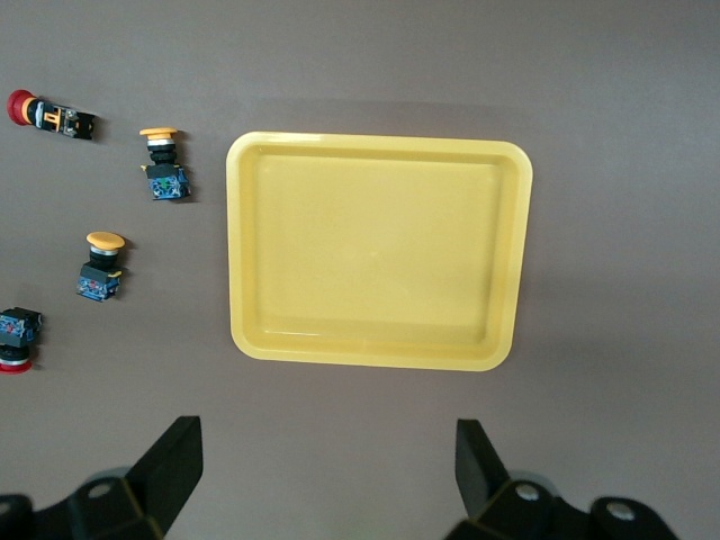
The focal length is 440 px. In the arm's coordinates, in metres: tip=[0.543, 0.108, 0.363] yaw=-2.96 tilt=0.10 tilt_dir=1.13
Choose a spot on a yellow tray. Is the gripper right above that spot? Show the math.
Yellow tray: pixel (376, 246)
Going straight down, the gripper lands at: (367, 262)
Offset right in the image ≈ 0.010 m
Offset up in the image ≈ 0.018 m
Image right, in the arm's axes = (cos(yaw), sin(yaw)) = (cos(-2.96), sin(-2.96)) = (-0.984, -0.181)
Image up, in the arm's axes = (-sin(yaw), cos(yaw)) = (0.181, -0.984)
Move = offset right × image right + offset up × image up = 0.010 × (-0.984, -0.181) + 0.018 × (0.181, -0.984) = (-0.007, -0.020) m
Target = tip + move = (0.543, 0.108) + (-0.007, -0.020) = (0.536, 0.088) m
Distance to move = √((-0.007)² + (-0.020)²) = 0.021 m
Lined up (within 0.02 m)? 0.021 ≥ 0.02, so no
